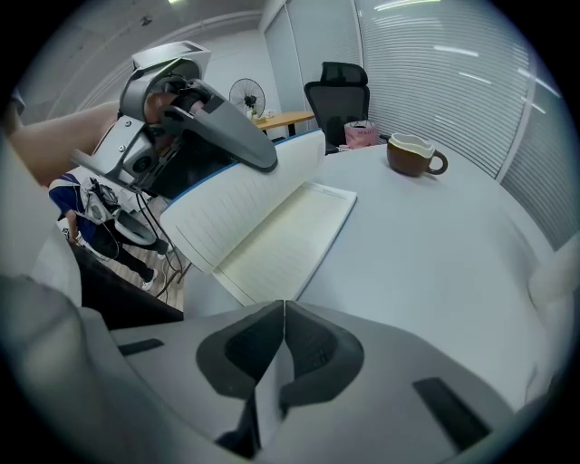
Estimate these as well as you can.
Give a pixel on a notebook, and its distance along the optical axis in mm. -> [290, 243], 161 mm
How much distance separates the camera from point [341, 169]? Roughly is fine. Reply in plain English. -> That's 257 mm.
